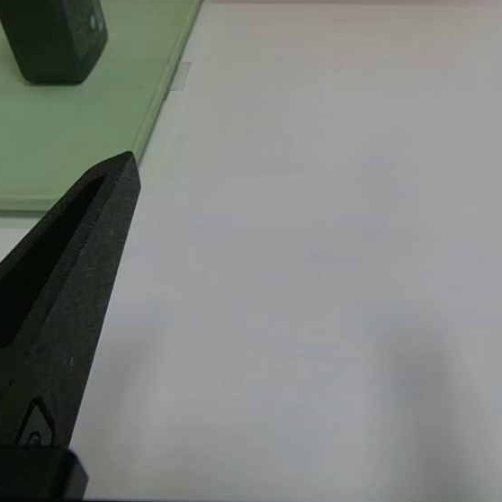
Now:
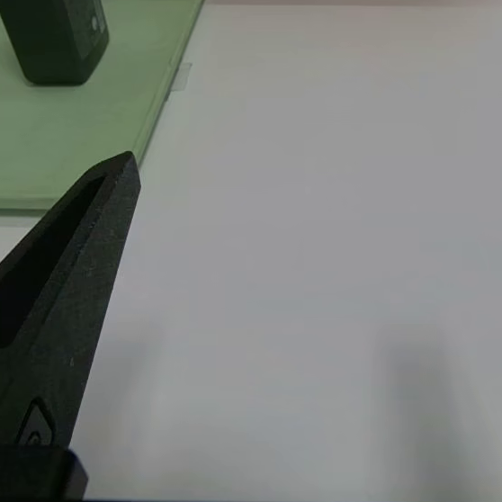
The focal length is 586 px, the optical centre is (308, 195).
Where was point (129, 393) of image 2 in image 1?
[127, 397]
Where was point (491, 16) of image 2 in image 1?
[493, 15]
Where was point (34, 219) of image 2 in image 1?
[33, 219]
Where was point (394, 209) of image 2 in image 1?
[395, 210]
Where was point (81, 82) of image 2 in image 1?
[79, 81]
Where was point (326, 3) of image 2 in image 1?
[326, 1]
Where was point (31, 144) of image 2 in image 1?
[29, 144]
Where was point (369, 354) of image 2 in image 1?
[369, 358]
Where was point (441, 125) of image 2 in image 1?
[442, 125]
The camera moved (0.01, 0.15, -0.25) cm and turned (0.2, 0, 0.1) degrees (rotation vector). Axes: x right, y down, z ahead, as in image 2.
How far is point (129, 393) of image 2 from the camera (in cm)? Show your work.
Match in image 1: (127, 397)
Lens distortion: small
Corrected for the turn = (127, 397) rotated by (-0.2, 0, -0.1) degrees = (127, 400)
Disparity in y = 400 − 393 = 7 px, too small to triangulate
Estimated depth ≈ 20.1 cm
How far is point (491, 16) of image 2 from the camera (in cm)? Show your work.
Match in image 1: (493, 15)
Lens distortion: small
Corrected for the turn = (493, 15) rotated by (-0.2, 0, -0.1) degrees = (492, 17)
Disparity in x = 492 − 491 = 1 px, too small to triangulate
Estimated depth ≈ 41.1 cm
